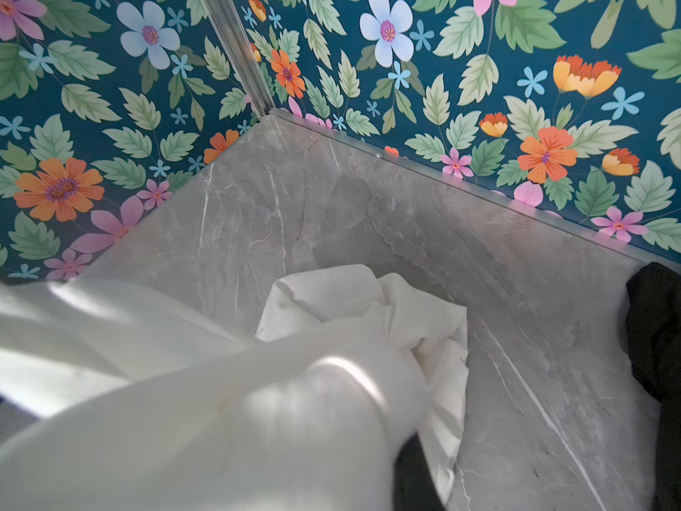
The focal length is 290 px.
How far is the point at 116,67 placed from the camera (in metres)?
0.509

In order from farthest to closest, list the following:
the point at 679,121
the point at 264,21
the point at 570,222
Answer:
1. the point at 264,21
2. the point at 570,222
3. the point at 679,121

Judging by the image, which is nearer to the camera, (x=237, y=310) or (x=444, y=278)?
(x=444, y=278)

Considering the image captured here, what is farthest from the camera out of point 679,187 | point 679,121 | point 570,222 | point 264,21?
point 264,21

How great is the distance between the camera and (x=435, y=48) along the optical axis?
13.93 inches

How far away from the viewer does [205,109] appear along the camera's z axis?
0.632m

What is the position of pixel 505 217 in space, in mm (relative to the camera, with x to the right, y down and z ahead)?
(249, -54, 398)

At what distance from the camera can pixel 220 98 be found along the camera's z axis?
642mm

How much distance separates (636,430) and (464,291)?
211 millimetres

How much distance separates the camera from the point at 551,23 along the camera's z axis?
0.257 metres

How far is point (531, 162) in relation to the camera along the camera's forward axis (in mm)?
371

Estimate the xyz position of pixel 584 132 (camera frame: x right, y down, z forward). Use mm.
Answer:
(293, -140, 301)

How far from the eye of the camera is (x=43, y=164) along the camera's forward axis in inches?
19.71

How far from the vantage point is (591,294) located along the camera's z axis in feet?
1.046

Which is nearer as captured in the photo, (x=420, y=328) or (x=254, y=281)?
(x=420, y=328)

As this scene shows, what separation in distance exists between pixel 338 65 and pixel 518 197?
1.193 feet

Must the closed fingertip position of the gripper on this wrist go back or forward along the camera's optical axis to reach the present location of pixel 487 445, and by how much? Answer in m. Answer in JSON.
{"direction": "forward", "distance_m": 0.185}

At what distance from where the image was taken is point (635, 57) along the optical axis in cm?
23.0

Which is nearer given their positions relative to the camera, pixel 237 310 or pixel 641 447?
pixel 641 447

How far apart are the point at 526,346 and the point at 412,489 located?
33.0 centimetres

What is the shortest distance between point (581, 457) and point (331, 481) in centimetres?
33.5

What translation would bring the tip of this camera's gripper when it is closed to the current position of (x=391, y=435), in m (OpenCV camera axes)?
(-0.001, -0.006, -0.024)

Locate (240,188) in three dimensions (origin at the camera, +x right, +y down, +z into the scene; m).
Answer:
(-0.175, -0.115, 0.550)

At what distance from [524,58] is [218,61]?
569 mm

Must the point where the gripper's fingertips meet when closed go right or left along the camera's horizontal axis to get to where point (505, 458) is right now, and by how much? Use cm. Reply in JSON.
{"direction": "right", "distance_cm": 15.3}

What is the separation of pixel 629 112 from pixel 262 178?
1.756 ft

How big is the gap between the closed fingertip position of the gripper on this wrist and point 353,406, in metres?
0.023
